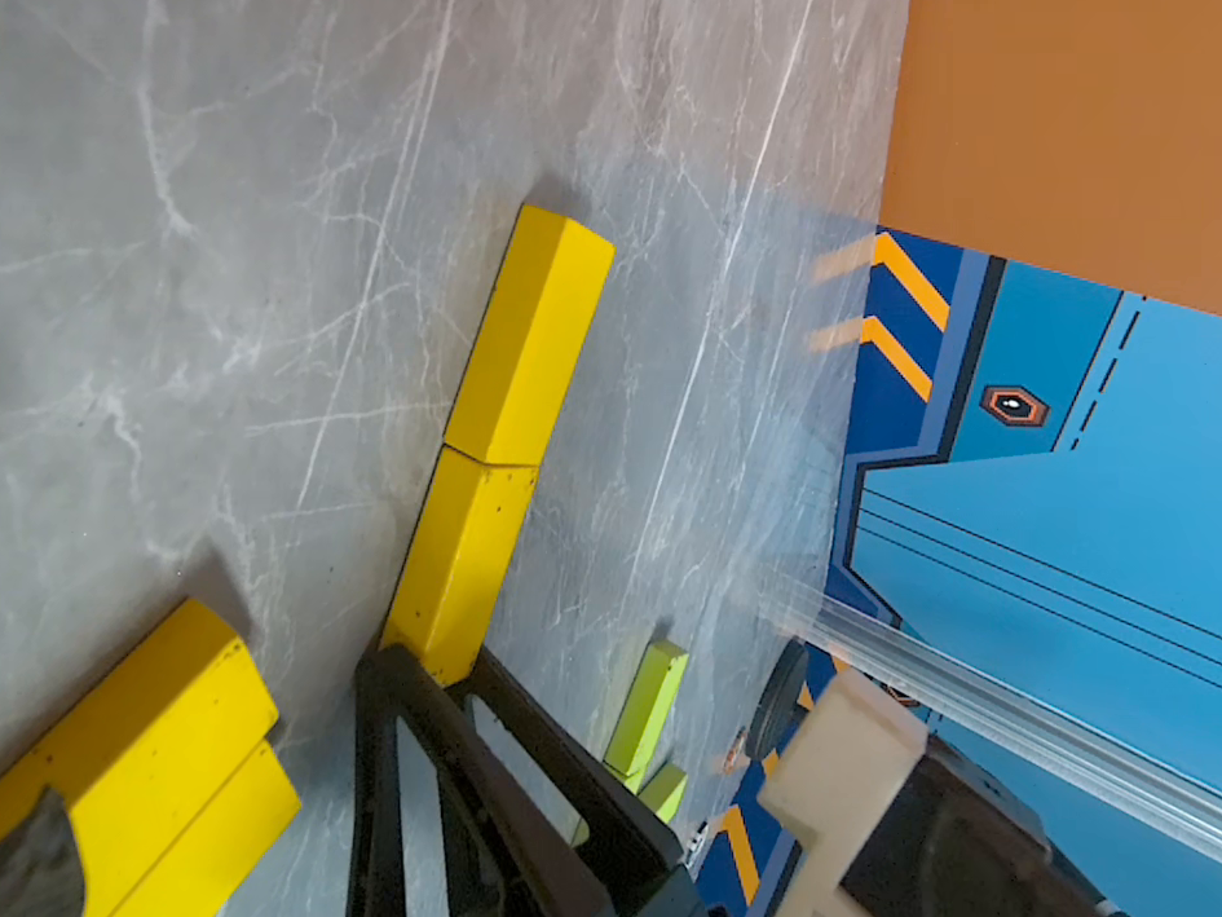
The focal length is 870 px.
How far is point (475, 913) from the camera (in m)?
0.206
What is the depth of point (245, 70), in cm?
13.8
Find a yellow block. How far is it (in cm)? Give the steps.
Position in the image: (552, 280)
Opposite edges: (487, 463), (571, 222)
Size in the image = sqrt((571 - 487)^2 + (463 - 222)^2) = 255 px
Physical size: about 5.9 cm
Distance = focal length * physical size / size in the image = 870 * 5.9 / 255 = 20.1 cm
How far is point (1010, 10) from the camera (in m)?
0.438
